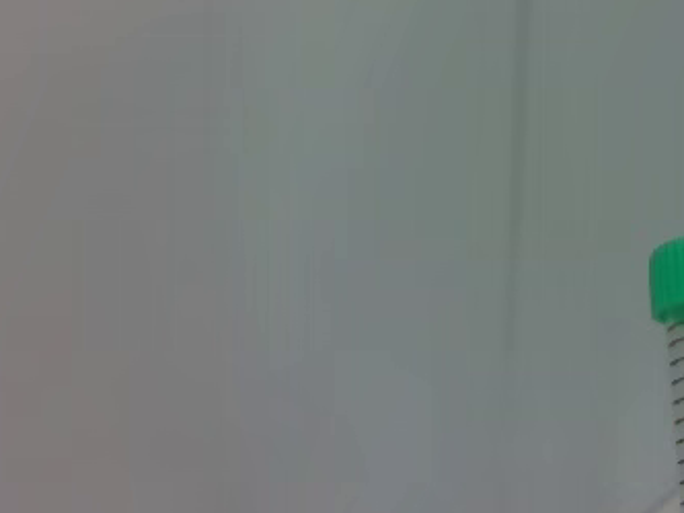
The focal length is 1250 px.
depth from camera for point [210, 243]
36.9 cm
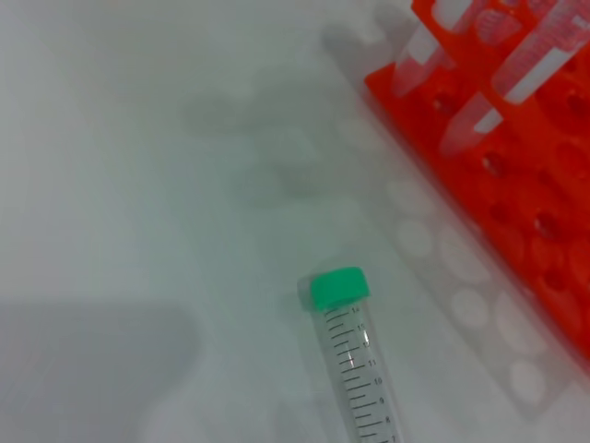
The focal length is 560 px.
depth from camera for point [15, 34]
20.7 cm
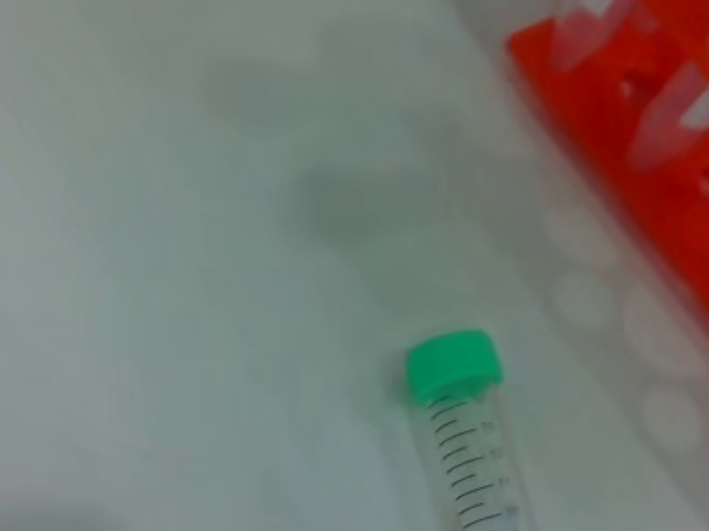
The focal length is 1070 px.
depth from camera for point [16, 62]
24.1 cm
